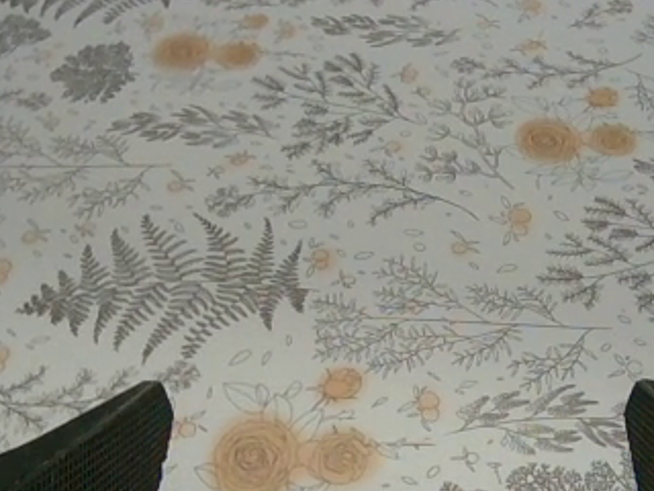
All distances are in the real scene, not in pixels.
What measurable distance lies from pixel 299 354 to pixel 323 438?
0.164 ft

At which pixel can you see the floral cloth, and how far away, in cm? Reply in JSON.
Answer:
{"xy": [424, 205], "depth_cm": 47.3}

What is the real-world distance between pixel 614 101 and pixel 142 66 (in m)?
0.320

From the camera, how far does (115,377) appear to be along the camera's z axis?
0.420 m

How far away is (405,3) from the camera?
596 millimetres

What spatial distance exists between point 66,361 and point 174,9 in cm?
29.8

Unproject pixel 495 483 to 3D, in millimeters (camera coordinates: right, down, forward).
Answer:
(78, 111, 362)

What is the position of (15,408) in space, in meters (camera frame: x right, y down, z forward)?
(-0.156, 0.082, 0.414)

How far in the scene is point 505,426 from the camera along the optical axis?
0.379 metres

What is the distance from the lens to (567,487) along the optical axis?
35.7 centimetres

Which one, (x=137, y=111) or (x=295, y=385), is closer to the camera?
(x=295, y=385)

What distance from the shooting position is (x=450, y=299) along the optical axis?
42.9 cm

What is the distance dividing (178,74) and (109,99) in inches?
1.92

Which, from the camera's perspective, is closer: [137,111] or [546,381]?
[546,381]

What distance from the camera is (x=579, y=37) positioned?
55.5cm

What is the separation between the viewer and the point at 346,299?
43.6cm

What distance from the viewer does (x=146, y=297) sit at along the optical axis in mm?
450

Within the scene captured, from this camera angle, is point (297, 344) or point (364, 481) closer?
point (364, 481)
